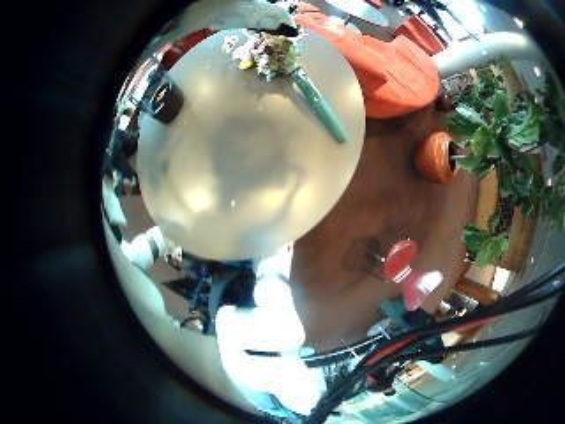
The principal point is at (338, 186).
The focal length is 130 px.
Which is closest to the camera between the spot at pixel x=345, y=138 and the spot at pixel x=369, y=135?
I'd say the spot at pixel x=345, y=138.
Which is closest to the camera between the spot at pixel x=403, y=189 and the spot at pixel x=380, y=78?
I'd say the spot at pixel x=380, y=78.
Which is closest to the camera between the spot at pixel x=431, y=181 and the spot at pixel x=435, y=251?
I'd say the spot at pixel x=431, y=181.
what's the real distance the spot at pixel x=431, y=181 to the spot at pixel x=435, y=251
Roughly 1.68 metres.
